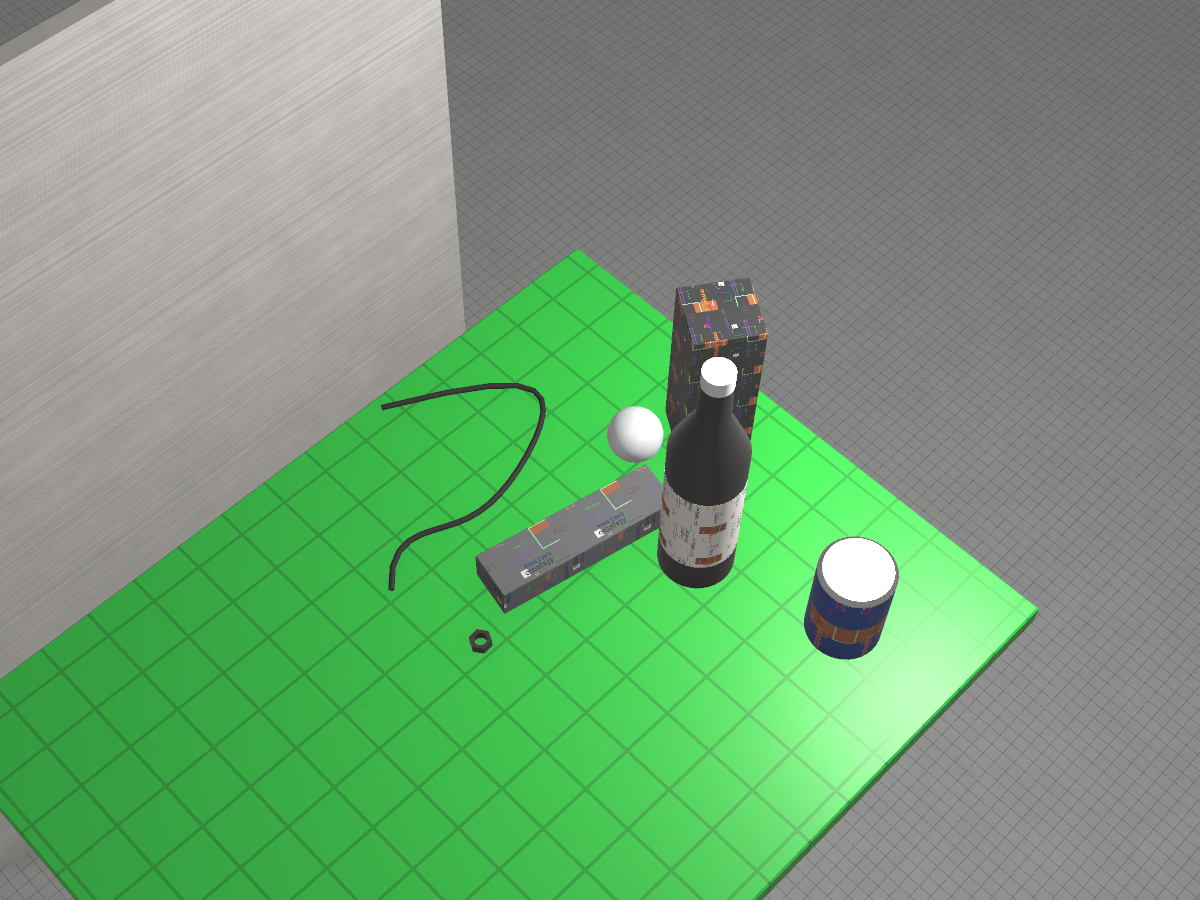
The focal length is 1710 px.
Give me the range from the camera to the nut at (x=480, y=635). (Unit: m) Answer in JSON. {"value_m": 1.61}
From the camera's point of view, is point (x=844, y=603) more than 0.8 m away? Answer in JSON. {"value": true}
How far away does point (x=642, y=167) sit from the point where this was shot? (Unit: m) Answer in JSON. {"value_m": 2.98}
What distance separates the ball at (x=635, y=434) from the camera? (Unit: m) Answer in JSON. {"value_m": 1.69}
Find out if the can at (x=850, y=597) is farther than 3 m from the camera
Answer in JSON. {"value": false}
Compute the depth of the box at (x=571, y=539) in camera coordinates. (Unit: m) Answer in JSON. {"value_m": 1.64}
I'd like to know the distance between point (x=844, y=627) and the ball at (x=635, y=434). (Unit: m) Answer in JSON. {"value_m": 0.29}
